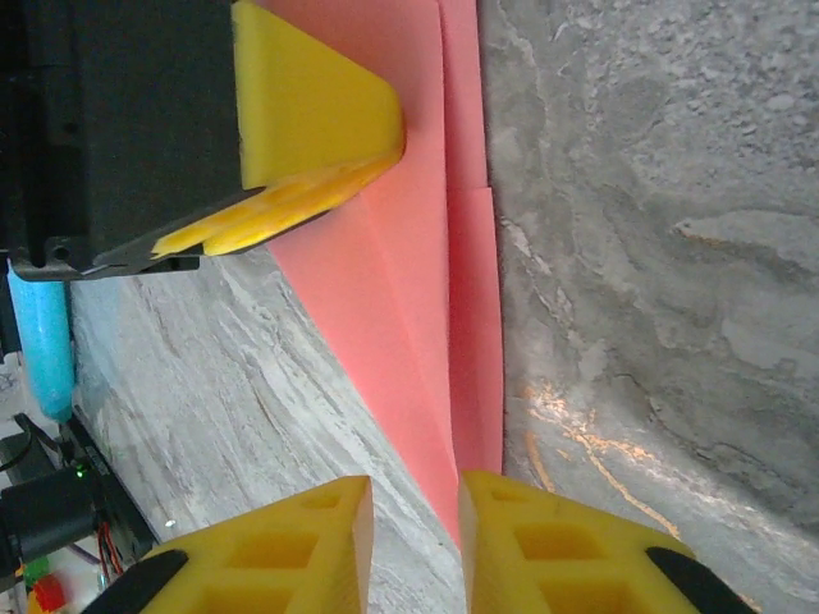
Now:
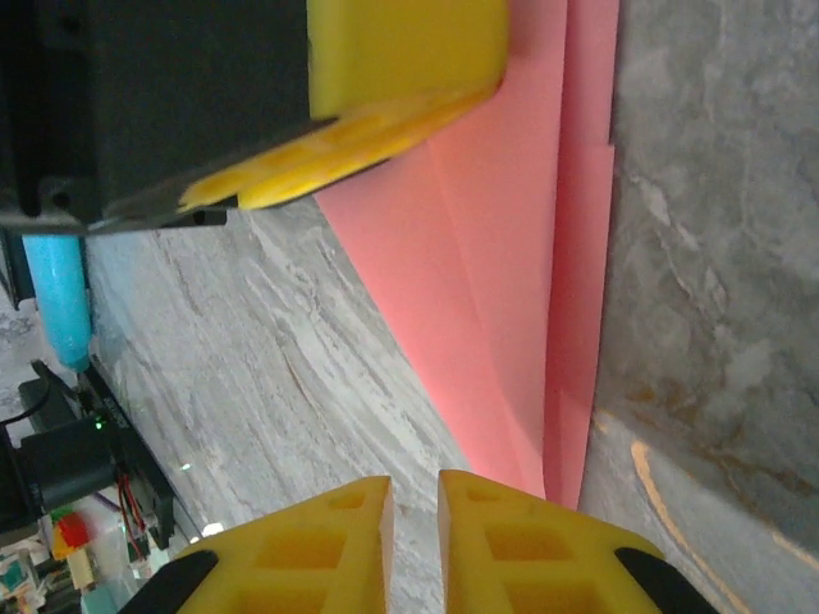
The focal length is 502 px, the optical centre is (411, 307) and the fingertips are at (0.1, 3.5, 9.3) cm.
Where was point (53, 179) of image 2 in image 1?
[55, 238]
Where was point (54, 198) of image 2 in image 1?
[56, 253]
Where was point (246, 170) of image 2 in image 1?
[202, 226]
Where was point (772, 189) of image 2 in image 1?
[590, 227]
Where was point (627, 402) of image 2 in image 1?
[516, 399]
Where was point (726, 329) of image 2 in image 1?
[575, 333]
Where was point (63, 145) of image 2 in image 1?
[63, 214]
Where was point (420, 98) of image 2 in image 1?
[329, 169]
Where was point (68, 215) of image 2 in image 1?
[66, 265]
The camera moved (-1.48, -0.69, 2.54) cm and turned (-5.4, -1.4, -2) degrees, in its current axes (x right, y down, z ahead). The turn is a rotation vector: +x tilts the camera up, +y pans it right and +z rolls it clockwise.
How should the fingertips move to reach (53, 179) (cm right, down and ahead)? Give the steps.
Same point in image 1: (55, 238)
Lens distortion: small
With the camera's turn undone = (55, 238) rotated by (5.4, 1.4, 2) degrees = (70, 178)
Parallax in x = 70 - 53 = 17 px
Pixels from centre = 70 - 411 = -341 px
Depth = (focal length · move right - pixels from centre · move ahead) / parallax = (502 · (-1.48) - (-341) · 2.54) / 17 = (-742.96 - (-866.14)) / 17 = 123.18 / 17 = 7.2 cm
Right of the camera = (x - centre x) · depth / focal length = (53 - 411) · 7.2 / 502 = -5.1 cm
Down from the camera = (y - centre y) · depth / focal length = (179 - 307) · 7.2 / 502 = -1.8 cm
From the fingertips = (right, down, depth) - fingertips = (-5.1, -1.8, 7.2) - (0.1, 3.5, 9.3) = (-5.2, -5.3, -2.1) cm
Would closing now pinch that exact spot? no
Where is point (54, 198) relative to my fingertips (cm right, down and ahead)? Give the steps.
Same point in image 1: (56, 253)
Lens distortion: small, but the parallax is too slight for a reliable depth
Depth by eye ≈ 7.8 cm
Right of the camera = (x - centre x) · depth / focal length = (54 - 411) · 7.8 / 502 = -5.5 cm
Down from the camera = (y - centre y) · depth / focal length = (198 - 307) · 7.8 / 502 = -1.7 cm
From the fingertips = (right, down, depth) - fingertips = (-5.5, -1.7, 7.8) - (0.1, 3.5, 9.3) = (-5.6, -5.2, -1.5) cm
Would closing now pinch that exact spot? no
